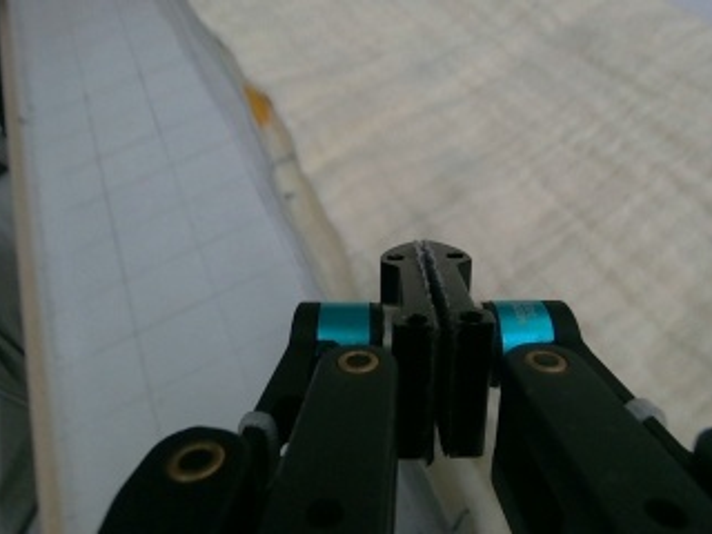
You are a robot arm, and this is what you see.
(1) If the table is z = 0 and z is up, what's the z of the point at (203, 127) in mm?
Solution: 0 millimeters.
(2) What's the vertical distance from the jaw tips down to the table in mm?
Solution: 18 millimeters.
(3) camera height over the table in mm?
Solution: 117 millimeters.
